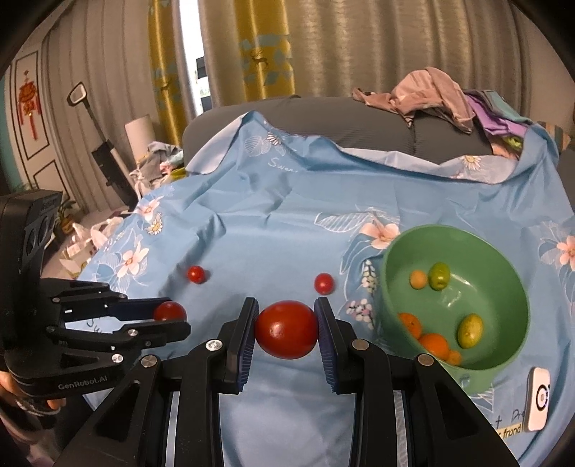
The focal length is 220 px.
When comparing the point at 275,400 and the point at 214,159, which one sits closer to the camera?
the point at 275,400

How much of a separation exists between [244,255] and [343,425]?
0.288 m

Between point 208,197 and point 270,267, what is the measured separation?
29.7cm

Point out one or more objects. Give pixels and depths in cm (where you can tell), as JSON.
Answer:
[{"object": "green bowl", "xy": [510, 273]}, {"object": "larger red tomato", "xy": [286, 329], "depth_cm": 9.9}]

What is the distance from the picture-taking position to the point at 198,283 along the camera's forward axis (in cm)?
32.3

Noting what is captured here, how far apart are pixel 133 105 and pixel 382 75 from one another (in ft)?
4.647

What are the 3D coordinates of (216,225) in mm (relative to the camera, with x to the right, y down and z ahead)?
(-132, -39, 402)

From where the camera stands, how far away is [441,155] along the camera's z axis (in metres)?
0.469

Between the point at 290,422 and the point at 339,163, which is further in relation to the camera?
the point at 339,163

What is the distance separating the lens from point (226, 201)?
0.501 metres

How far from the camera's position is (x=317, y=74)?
78.0cm

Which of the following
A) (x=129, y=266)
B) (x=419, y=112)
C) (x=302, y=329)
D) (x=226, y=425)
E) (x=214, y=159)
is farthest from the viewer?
(x=214, y=159)

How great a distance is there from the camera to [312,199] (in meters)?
0.460

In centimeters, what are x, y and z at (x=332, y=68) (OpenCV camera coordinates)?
(21.2, -81.7, 75.4)

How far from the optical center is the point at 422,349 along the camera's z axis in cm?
13.9

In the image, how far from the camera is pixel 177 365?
0.226ft

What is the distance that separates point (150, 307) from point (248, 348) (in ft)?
0.380

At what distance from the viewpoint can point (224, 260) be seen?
14.10 inches
